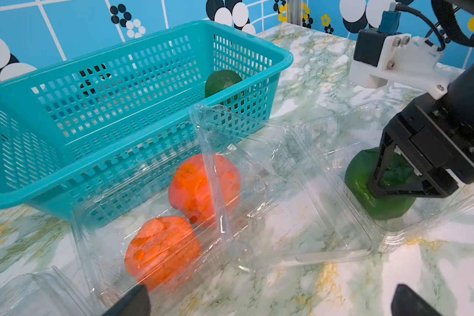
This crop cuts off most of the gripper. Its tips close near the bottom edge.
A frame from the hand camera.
In the plane normal to the approach direction, the tool must move to align with the green fruit near (x=225, y=77) by 6.1 centimeters left and 1.9 centimeters up.
The lateral correction needed for the container near (x=345, y=133) is to the right.
The sideways correction needed to align the end effector with the teal basket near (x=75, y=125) is 31.0 centimeters left.
Seen from the camera, the green fruit near (x=225, y=77) lies at a depth of 37.6 centimeters.
